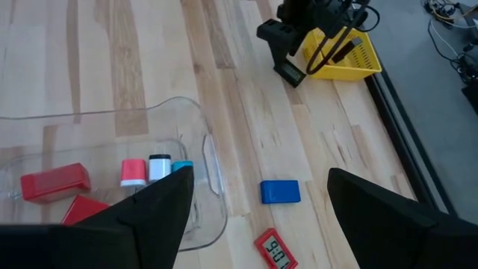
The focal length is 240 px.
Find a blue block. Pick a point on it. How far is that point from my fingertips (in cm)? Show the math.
Where the fingertips would meet: pixel (262, 177), depth ≈ 10.9 cm
Blue block: pixel (280, 191), depth ≈ 38.4 cm
Forward = object depth - fingertip depth = 38.4 - 10.9 = 27.5 cm
Right of the fingertips ≈ 5.6 cm
Down from the fingertips ≈ 7.0 cm
Straight-line distance = √(forward² + right² + down²) = √(27.5² + 5.6² + 7.0²) = 28.9 cm
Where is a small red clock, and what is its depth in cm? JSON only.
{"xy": [274, 250], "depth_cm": 35.1}
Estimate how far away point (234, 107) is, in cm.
43.4
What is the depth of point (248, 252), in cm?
35.2
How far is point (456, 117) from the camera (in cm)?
236.0
